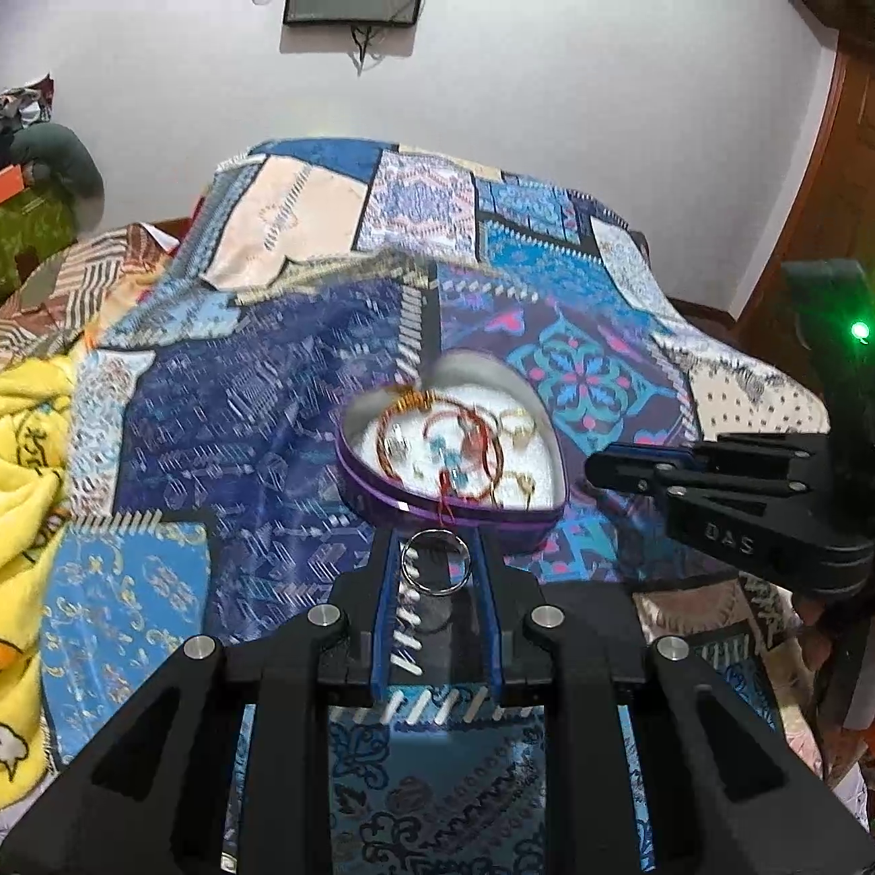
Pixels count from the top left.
- What's the distance from my viewpoint to the bedspread at 274,416? I need it in centimeters. Number only. Answer "N/A" if you can't see it.
= 19.6
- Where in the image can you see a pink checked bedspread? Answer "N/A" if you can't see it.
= N/A
- Find a heart-shaped tin. Give the pixel, then the depth in centimeters. Answer "N/A" if you can't see it.
= 369,499, 15.8 cm
